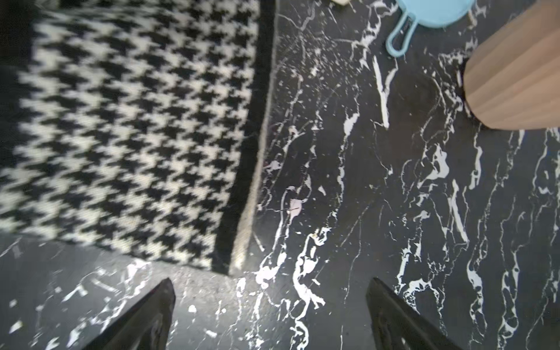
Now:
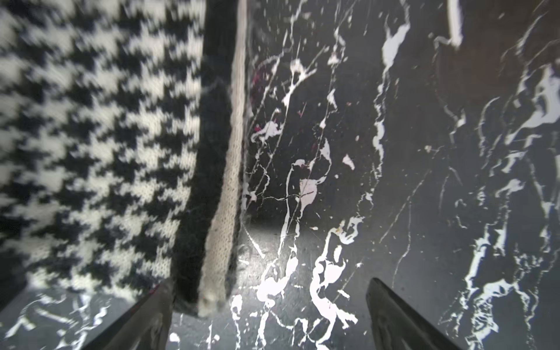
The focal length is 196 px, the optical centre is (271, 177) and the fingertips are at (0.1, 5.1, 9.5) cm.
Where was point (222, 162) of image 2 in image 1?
[250, 179]
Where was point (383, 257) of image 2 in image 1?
[343, 256]
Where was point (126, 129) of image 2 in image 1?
[194, 154]
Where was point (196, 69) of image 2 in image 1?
[241, 125]
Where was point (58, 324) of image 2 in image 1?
[106, 292]
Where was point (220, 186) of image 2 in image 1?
[247, 194]
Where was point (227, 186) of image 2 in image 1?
[251, 194]
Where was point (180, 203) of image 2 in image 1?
[222, 202]
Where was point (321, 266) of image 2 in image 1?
[302, 260]
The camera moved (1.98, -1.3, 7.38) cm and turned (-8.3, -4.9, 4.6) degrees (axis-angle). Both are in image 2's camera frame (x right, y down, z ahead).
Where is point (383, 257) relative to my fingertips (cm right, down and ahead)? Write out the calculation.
Same point in image 1: (343, 256)
Lens distortion: small
Corrected for the turn = (343, 256) rotated by (8.3, 4.9, -4.6) degrees = (364, 220)
Parallax in y = 220 − 257 = -37 px
Pixels from centre = 220 − 177 = 43 px
Depth = (focal length × move down − pixels from centre × move ahead) ÷ parallax = (196 × (-1.3) − 43 × 7.38) ÷ (-37) = (-254.8 − 317.34) ÷ (-37) = -572.14 ÷ (-37) = 15.5 cm
Right of the camera ≈ 8.9 cm
Down from the camera ≈ 5.9 cm
Offset = (right, down, depth) − fingertips = (8.9, 5.9, 15.5) − (0.1, 5.1, 9.5) = (8.8, 0.8, 6.0) cm
If I closed now, would that point be between the fingertips? no
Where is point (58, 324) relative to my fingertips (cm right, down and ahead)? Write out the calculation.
Same point in image 1: (106, 292)
Lens distortion: small
Corrected for the turn = (106, 292) rotated by (8.3, 4.9, -4.6) degrees = (150, 261)
Parallax in x = 150 − 58 = 92 px
Pixels from centre = 150 − 271 = -121 px
Depth = (focal length × move right − pixels from centre × move ahead) ÷ parallax = (196 × 1.98 − (-121) × 7.38) ÷ 92 = (388.08 − (-892.98)) ÷ 92 = 1281.06 ÷ 92 = 13.9 cm
Right of the camera ≈ -15.2 cm
Down from the camera ≈ 9.8 cm
Offset = (right, down, depth) − fingertips = (-15.2, 9.8, 13.9) − (0.1, 5.1, 9.5) = (-15.3, 4.7, 4.4) cm
If I closed now, would that point be between the fingertips? no
